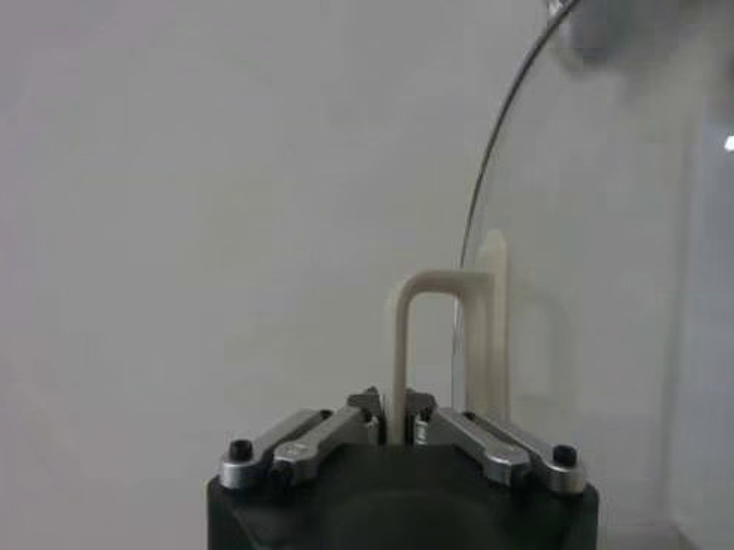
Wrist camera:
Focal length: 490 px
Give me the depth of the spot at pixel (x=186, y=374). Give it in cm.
58.0 cm
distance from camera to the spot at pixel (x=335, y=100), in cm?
55.6 cm
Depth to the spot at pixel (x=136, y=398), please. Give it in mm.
586 mm
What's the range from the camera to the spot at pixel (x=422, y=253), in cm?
54.5 cm
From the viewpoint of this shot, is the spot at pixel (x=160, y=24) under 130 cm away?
yes
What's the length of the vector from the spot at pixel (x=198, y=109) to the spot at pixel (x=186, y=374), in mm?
309 mm
